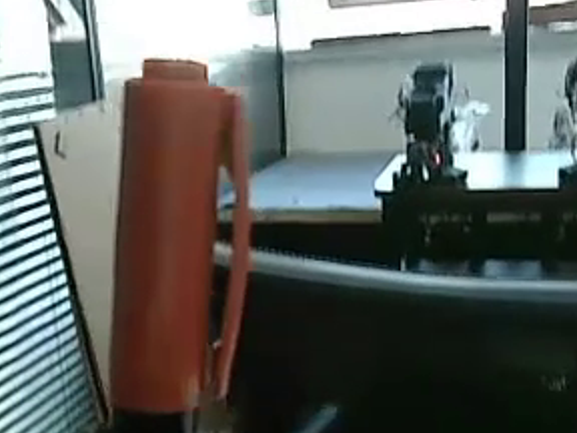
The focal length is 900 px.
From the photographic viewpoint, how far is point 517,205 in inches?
47.91

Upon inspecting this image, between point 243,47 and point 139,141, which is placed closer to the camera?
point 139,141

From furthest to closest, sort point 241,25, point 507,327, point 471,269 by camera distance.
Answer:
point 241,25 > point 471,269 > point 507,327

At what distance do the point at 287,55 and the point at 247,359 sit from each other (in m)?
1.31

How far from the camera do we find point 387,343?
630 millimetres

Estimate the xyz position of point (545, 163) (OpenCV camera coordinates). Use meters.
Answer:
(0.364, -0.073, 1.351)

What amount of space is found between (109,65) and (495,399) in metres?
0.87

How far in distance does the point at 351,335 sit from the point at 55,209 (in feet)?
1.99

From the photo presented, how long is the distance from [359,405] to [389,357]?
0.07m

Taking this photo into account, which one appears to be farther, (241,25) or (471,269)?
(241,25)

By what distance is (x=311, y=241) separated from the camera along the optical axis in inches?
62.71

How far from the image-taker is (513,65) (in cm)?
142.4

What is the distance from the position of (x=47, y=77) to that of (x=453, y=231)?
62.4 cm

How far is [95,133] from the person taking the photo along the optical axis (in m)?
1.23

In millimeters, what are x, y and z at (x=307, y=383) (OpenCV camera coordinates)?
(15, 130, 697)

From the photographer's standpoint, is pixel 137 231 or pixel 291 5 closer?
pixel 137 231

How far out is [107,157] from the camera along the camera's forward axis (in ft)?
4.09

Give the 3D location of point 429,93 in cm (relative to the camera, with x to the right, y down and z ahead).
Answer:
(17.7, -15.4, 119.3)

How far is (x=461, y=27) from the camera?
1.85 metres

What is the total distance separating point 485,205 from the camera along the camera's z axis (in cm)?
122.4

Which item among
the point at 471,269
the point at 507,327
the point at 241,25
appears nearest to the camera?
the point at 507,327

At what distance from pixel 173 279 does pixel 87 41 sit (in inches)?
48.02

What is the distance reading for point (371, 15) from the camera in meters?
2.05
